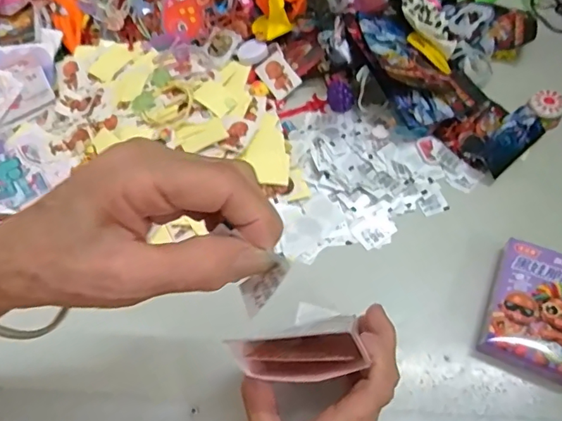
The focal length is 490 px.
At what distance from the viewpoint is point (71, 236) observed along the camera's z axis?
186 mm

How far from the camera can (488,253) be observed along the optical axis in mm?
403

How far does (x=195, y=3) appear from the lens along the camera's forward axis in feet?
1.640

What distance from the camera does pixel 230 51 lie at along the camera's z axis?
493 mm

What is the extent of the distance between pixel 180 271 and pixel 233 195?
0.036 meters

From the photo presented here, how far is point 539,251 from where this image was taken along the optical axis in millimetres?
376

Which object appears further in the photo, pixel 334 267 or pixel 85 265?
pixel 334 267

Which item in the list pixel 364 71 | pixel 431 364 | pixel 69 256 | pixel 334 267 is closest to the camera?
pixel 69 256

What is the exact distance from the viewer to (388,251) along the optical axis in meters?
0.409

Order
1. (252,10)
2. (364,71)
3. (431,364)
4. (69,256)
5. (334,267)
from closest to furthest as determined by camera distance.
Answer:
(69,256) < (431,364) < (334,267) < (364,71) < (252,10)

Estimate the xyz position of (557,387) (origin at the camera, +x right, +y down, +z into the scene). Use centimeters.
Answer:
(19.6, 12.6, 34.9)

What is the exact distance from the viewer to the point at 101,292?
0.612 feet

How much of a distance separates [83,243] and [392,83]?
334 mm

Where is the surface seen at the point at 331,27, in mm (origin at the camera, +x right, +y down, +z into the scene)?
(49, -179, 470)

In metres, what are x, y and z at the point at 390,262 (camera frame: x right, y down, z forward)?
(0.091, 0.043, 0.405)

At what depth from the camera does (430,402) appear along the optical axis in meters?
0.355

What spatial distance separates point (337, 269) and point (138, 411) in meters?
0.183

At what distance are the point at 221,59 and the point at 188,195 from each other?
1.112 ft

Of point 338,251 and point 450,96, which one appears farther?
point 450,96

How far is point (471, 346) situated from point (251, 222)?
0.819 feet

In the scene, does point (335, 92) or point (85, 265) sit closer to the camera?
point (85, 265)

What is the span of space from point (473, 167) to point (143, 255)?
0.344 m

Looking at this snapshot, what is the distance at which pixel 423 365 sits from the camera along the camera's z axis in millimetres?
365
